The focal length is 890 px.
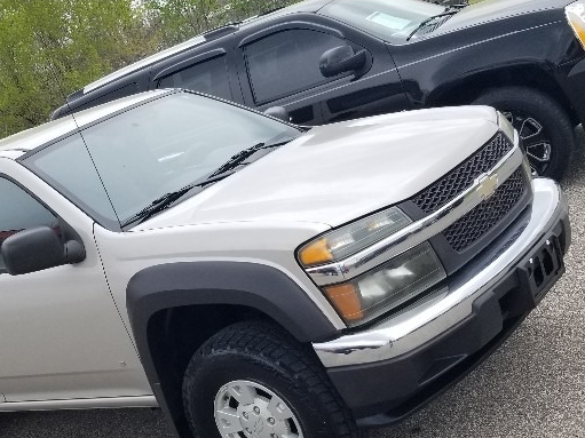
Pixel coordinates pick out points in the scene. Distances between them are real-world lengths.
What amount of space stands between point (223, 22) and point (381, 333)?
244 inches

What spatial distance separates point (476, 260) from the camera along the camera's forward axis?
3.68 m

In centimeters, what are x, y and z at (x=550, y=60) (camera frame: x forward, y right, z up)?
(633, 174, 107)

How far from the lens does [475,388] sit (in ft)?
13.9

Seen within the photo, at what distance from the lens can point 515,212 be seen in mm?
4034

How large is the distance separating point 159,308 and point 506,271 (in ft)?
4.53

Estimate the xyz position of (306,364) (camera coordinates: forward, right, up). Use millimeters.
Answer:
(3343, 51, -546)

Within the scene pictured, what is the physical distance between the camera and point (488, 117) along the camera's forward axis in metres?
4.25

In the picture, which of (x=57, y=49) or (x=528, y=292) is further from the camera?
(x=57, y=49)

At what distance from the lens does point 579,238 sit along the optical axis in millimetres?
5704

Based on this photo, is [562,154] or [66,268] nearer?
[66,268]

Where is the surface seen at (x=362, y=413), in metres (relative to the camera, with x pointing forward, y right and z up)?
(3.31, 0.26, -0.72)

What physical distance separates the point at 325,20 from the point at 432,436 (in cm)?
400

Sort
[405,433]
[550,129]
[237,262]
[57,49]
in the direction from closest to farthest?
[237,262] < [405,433] < [550,129] < [57,49]

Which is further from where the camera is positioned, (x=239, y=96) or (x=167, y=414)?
(x=239, y=96)

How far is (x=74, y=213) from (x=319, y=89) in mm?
3469

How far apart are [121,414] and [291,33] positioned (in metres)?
3.45

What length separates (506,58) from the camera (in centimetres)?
643

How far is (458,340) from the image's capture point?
3332 mm

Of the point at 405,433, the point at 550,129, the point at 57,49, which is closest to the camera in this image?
the point at 405,433

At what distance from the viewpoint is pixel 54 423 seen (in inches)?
215

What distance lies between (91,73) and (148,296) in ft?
33.0

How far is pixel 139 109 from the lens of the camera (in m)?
4.74
